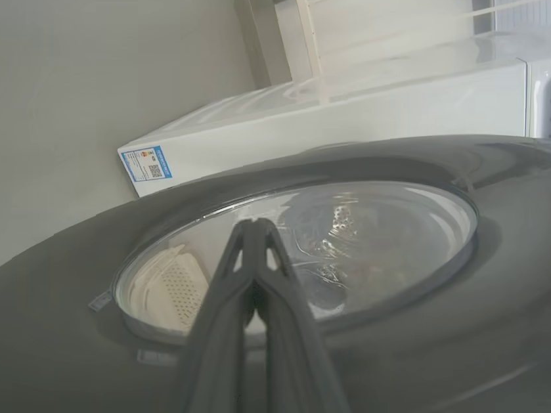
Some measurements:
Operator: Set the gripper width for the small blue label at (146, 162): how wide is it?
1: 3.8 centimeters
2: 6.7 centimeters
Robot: 2
